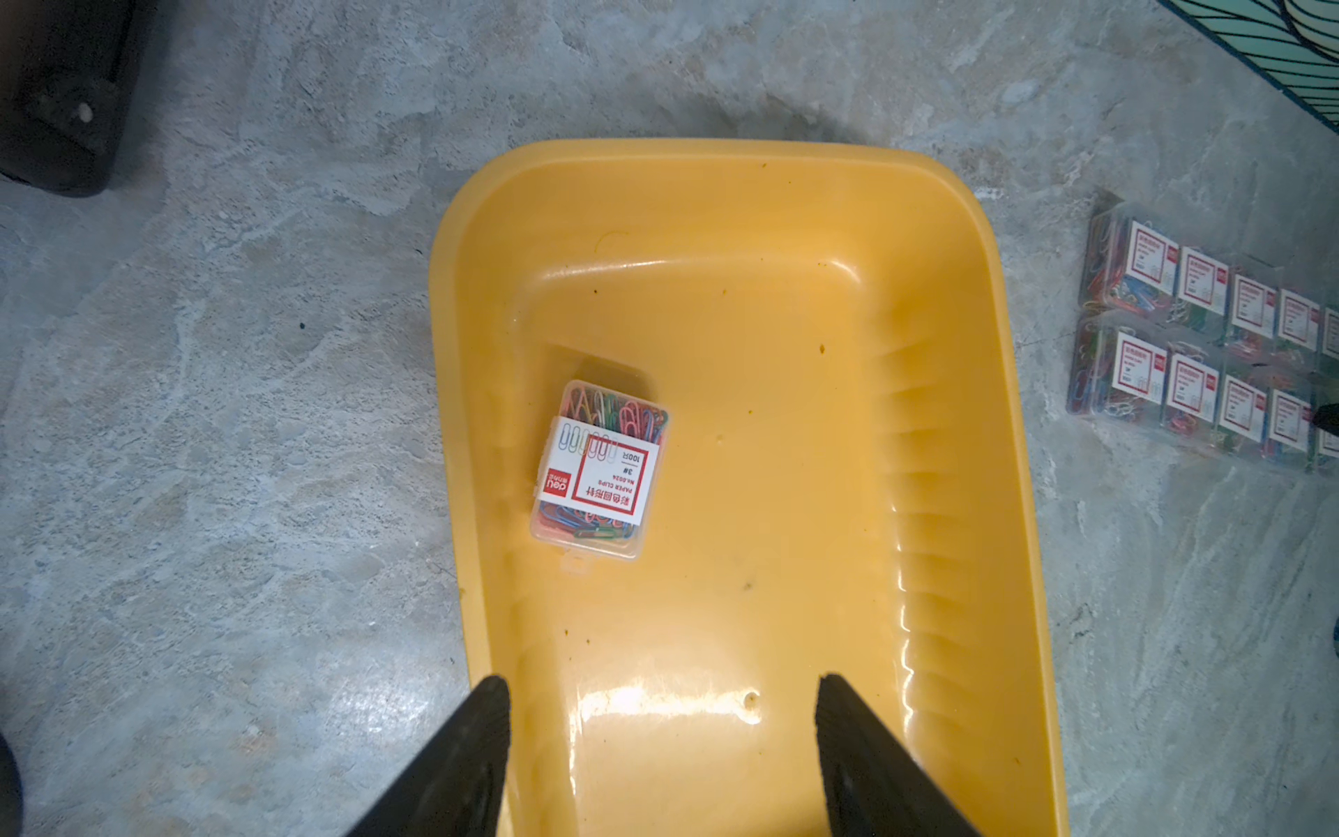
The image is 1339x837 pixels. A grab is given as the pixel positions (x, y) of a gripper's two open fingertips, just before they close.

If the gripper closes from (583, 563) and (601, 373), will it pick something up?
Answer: Yes

